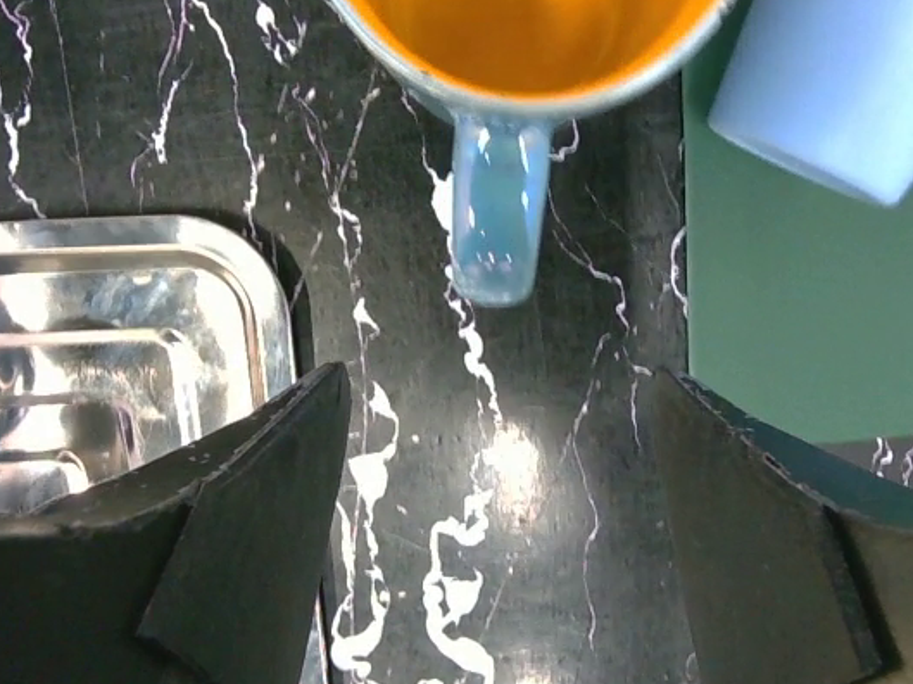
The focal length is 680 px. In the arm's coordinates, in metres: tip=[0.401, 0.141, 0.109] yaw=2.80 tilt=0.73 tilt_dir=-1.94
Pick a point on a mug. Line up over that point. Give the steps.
Mug: pixel (527, 0)
Going straight down, the gripper lands at: (494, 308)
Offset right in the image ~ 0.012 m
Offset up in the image ~ 0.103 m
Image right, in the arm's axes = (cos(yaw), sin(yaw)) = (cos(2.80), sin(2.80)) = (-0.942, 0.335)
Image up, in the arm's axes = (-sin(yaw), cos(yaw)) = (-0.335, -0.942)
Move = offset right * image right + offset up * image up = 0.012 * (-0.942, 0.335) + 0.103 * (-0.335, -0.942) = (-0.046, -0.093) m
New position = tip + move = (0.401, 0.141) + (-0.046, -0.093) = (0.355, 0.048) m
Distance to move = sqrt((-0.046)**2 + (-0.093)**2) = 0.104 m
Lined up already (within 0.02 m)? 0.104 >= 0.02, so no
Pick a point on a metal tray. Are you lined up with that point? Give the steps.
Metal tray: pixel (109, 341)
Going straight down, the gripper lands at: (494, 308)
Offset right in the image ~ -0.138 m
Offset up in the image ~ -0.010 m
Image right, in the arm's axes = (cos(yaw), sin(yaw)) = (cos(2.80), sin(2.80)) = (-0.942, 0.335)
Image up, in the arm's axes = (-sin(yaw), cos(yaw)) = (-0.335, -0.942)
Move = offset right * image right + offset up * image up = -0.138 * (-0.942, 0.335) + (-0.010) * (-0.335, -0.942) = (0.133, -0.037) m
New position = tip + move = (0.401, 0.141) + (0.133, -0.037) = (0.534, 0.104) m
Distance to move = sqrt(0.133**2 + (-0.037)**2) = 0.138 m
Lined up (within 0.02 m)? 0.138 >= 0.02, so no
